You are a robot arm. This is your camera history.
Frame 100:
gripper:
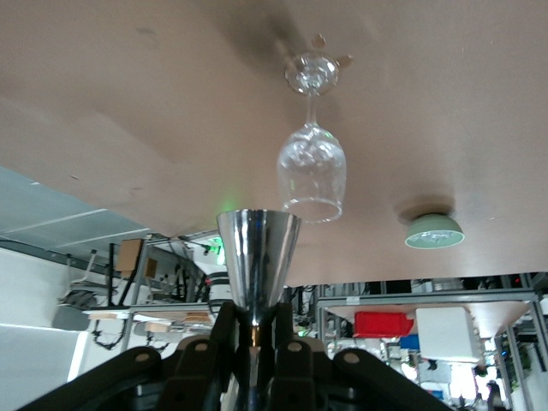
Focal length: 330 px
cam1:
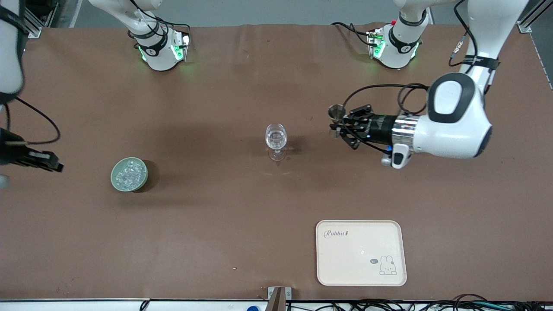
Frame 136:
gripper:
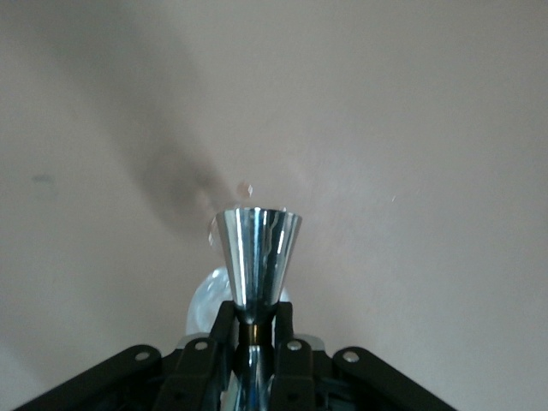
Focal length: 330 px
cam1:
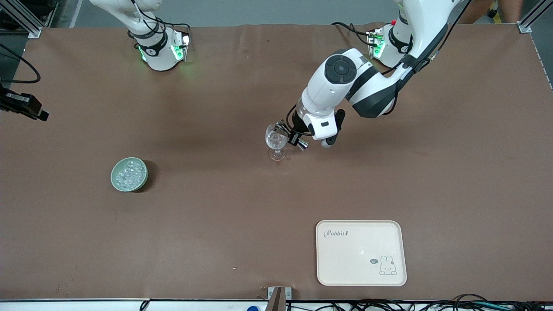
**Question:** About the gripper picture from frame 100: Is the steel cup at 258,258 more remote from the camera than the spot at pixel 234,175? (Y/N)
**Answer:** N

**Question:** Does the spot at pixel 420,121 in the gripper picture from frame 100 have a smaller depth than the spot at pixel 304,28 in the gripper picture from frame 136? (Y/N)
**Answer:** N

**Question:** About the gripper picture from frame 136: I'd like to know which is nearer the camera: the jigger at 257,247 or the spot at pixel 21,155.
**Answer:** the jigger at 257,247

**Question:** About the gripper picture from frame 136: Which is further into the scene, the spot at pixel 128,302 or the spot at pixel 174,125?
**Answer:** the spot at pixel 128,302

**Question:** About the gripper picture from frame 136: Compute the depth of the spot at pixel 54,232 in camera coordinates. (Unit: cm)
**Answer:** 35.0 cm

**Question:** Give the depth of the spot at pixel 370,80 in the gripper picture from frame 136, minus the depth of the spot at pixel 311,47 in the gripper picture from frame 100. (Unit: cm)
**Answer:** -7.0 cm

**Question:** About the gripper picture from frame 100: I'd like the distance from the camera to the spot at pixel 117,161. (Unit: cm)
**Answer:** 64.3 cm

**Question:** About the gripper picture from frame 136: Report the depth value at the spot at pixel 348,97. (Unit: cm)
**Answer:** 32.9 cm

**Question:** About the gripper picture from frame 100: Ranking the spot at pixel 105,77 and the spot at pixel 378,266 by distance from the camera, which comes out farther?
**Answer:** the spot at pixel 378,266

